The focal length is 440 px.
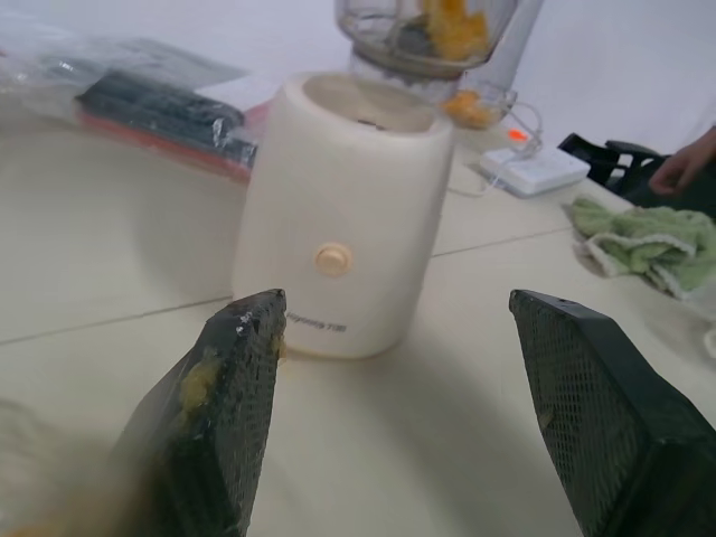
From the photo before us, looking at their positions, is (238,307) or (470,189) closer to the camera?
(238,307)

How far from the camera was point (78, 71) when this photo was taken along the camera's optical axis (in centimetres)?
43.5

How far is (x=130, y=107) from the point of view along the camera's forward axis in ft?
1.475

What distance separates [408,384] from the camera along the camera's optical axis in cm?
28.7

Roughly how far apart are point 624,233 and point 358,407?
39.0 centimetres

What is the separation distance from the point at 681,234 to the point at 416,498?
42.8 centimetres

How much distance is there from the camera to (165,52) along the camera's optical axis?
0.554 m

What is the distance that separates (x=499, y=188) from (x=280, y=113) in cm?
42.6

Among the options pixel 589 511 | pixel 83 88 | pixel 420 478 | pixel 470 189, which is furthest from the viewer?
pixel 470 189

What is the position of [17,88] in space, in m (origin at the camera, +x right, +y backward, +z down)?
(-0.296, -0.376, -0.156)

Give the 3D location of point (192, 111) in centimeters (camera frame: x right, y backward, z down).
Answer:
(-16.8, -44.3, -15.9)

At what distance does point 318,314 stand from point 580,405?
0.208 metres

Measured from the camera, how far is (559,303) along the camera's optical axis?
89mm

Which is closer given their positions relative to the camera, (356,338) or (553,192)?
(356,338)

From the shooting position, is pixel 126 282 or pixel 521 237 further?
pixel 521 237

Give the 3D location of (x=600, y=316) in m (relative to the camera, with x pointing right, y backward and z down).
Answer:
(0.044, -0.080, 0.009)

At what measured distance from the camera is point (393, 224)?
0.791 ft

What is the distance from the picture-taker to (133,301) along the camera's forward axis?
0.947 feet

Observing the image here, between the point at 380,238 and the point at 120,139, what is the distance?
363 millimetres

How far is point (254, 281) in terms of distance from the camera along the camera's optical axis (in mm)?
293

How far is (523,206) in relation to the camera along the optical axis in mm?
577

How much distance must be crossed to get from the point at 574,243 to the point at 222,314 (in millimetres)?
533

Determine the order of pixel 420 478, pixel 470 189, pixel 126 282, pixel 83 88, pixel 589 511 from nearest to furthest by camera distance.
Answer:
pixel 589 511, pixel 420 478, pixel 126 282, pixel 83 88, pixel 470 189
